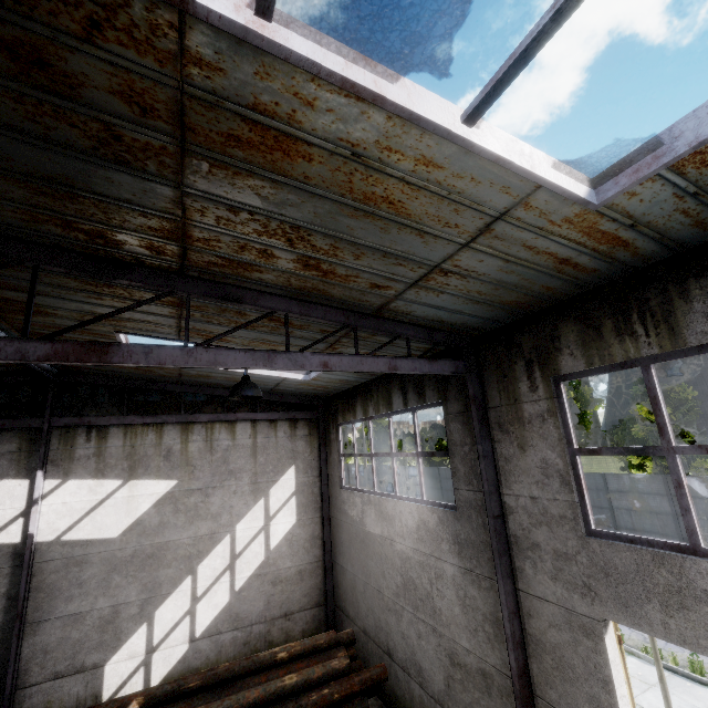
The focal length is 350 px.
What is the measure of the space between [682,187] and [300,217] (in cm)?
327

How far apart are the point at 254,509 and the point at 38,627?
556 centimetres

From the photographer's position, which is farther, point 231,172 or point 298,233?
point 298,233

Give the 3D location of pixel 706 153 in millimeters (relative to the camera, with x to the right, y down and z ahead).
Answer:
(2597, -1480, 2609)

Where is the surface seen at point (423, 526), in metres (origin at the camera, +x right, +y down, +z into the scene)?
(1.47, 3.67, 7.55)

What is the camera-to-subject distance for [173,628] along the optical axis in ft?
32.0

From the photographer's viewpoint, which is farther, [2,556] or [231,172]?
[2,556]

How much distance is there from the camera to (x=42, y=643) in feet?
28.3

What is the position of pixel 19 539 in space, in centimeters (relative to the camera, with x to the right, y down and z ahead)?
(-842, 466, 891)

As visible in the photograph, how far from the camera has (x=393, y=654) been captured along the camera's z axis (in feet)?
27.4

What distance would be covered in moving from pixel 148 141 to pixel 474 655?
8.45 m

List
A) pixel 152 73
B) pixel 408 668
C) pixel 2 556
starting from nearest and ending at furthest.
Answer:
1. pixel 152 73
2. pixel 408 668
3. pixel 2 556

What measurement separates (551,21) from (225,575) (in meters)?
13.0

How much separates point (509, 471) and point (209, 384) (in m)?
9.01

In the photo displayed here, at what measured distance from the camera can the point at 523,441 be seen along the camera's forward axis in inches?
214

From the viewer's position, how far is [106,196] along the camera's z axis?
3.20 metres

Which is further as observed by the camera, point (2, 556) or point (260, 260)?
point (2, 556)

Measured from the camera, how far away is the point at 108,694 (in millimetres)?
8891

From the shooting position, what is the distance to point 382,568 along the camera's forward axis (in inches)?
353

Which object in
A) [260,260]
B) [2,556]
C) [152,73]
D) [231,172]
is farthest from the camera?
[2,556]

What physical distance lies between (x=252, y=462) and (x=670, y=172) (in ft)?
38.7

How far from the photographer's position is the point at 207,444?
37.0 ft

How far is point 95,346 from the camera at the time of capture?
3914 mm
